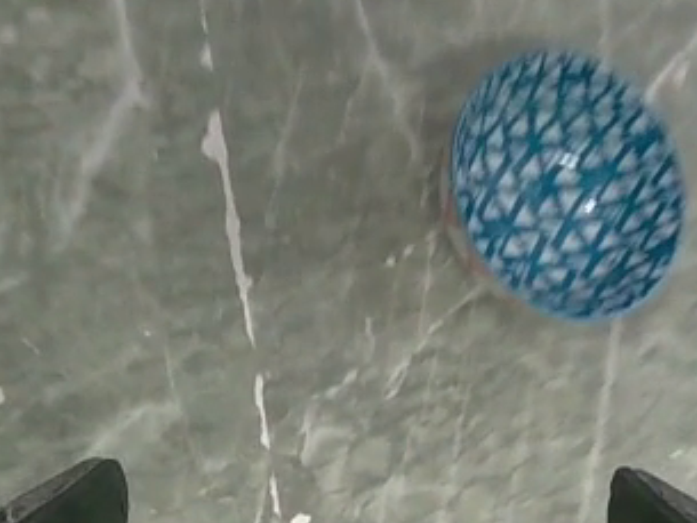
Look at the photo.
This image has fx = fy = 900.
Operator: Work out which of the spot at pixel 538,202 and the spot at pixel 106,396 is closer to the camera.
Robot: the spot at pixel 106,396
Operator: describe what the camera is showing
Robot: A blue and white patterned bowl sits on a grey marble-look surface, with two dark gripper fingertips at the bottom corners.
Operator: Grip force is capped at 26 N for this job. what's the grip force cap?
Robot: 26 N
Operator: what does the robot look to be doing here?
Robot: It may be approaching a bowl to pick it up, or it may have just let go of it.
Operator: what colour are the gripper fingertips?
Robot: They are black or very dark grey.
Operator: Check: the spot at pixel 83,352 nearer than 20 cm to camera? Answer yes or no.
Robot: no
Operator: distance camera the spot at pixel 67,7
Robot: 38.0 cm
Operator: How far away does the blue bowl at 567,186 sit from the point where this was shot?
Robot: 41.1 cm
